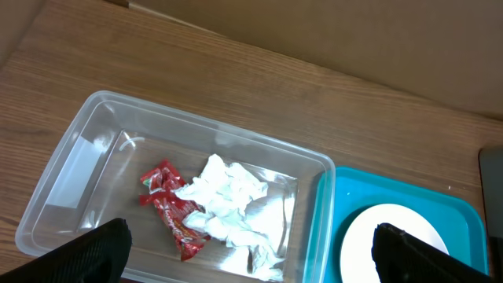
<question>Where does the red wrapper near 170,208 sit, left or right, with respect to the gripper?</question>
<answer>left</answer>
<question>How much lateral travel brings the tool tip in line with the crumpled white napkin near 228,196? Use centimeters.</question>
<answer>3.5 left</answer>
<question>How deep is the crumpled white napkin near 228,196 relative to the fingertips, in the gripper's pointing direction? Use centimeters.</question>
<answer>23.1</answer>
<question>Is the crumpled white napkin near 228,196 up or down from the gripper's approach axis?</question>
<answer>down</answer>
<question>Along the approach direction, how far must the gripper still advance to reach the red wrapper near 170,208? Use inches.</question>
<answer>7.5</answer>
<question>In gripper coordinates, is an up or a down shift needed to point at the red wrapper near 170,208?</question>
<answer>down</answer>
